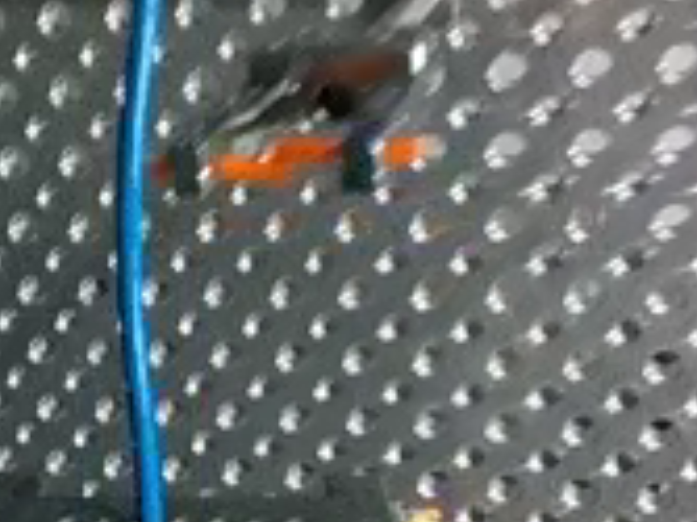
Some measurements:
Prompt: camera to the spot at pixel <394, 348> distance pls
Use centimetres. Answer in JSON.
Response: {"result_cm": 36.2}

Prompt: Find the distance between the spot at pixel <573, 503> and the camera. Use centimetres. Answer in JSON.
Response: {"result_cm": 37.0}

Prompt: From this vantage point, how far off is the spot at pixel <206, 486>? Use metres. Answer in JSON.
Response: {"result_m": 0.388}

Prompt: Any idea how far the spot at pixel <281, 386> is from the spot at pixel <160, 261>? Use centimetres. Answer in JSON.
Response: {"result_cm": 5.2}

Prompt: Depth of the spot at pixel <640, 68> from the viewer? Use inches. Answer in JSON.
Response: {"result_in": 12.9}

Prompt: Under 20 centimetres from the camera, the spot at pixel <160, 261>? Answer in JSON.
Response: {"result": false}

